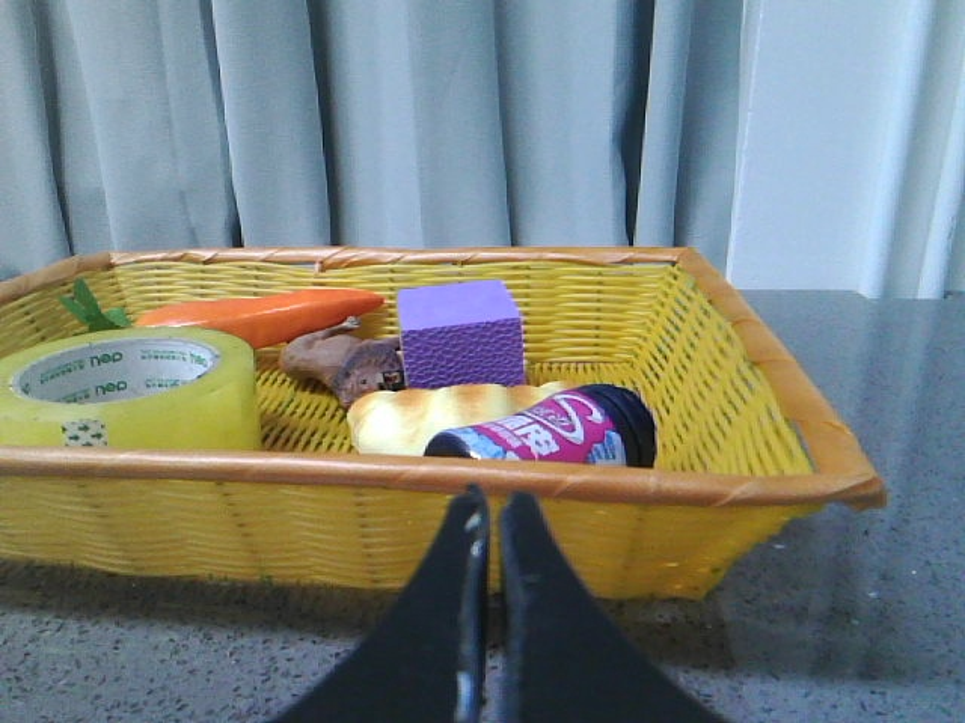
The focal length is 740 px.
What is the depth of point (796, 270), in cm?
64.5
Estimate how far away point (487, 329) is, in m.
0.355
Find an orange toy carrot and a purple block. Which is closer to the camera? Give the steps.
Orange toy carrot: at (279, 317), depth ~ 43.7 cm
Purple block: at (460, 327), depth ~ 35.3 cm
Comparison: 35.3 < 43.7
Closer: purple block
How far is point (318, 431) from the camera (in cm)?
38.0
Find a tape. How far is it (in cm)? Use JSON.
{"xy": [178, 405], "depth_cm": 28.9}
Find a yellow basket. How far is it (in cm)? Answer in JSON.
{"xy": [756, 452], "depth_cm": 25.1}
